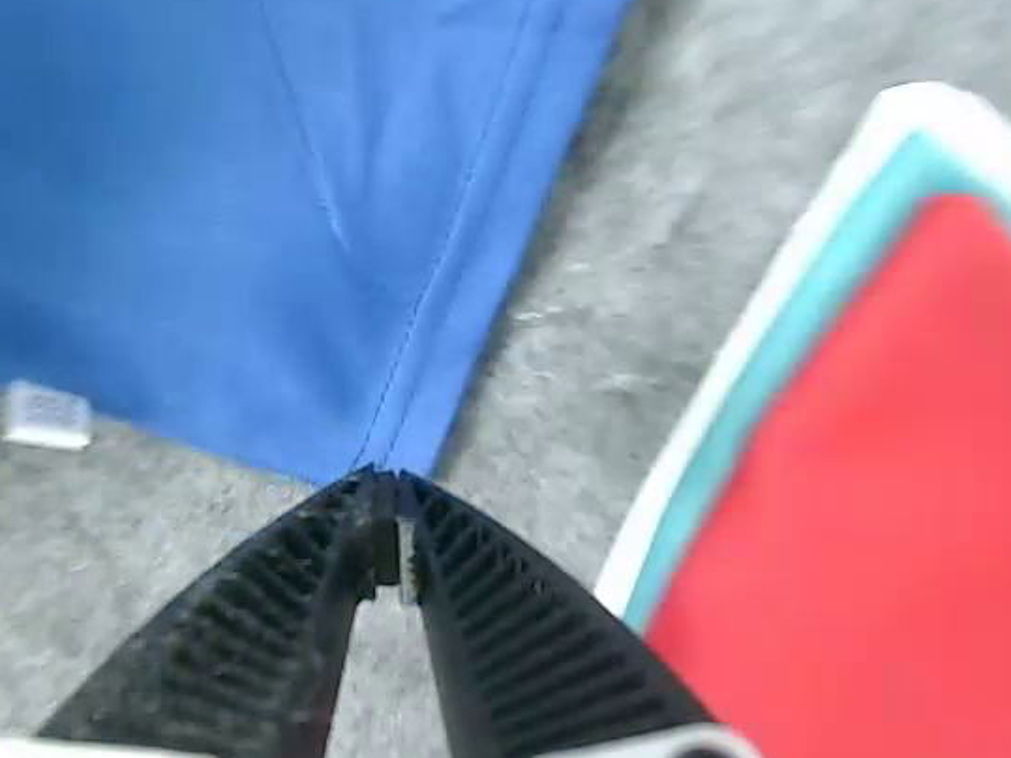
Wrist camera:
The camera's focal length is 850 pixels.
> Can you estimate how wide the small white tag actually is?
Roughly 1.9 cm.
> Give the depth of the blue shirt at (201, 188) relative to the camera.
Roughly 18.0 cm.
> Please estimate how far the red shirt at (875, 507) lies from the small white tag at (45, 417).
Roughly 17.6 cm.
